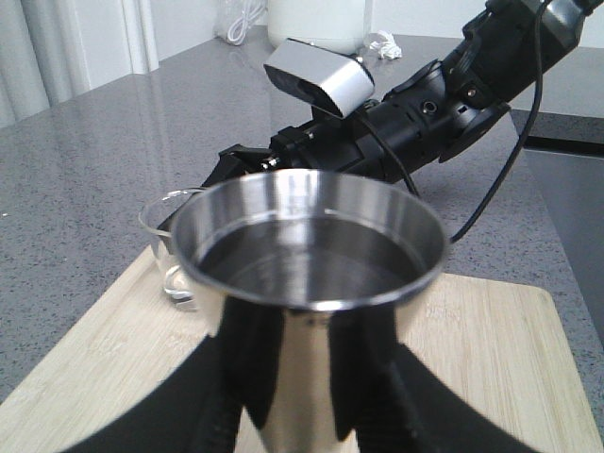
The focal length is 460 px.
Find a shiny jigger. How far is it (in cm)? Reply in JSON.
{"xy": [305, 263], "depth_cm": 10.1}
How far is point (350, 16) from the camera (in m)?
0.93
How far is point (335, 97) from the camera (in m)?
0.25
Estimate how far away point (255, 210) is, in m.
0.10
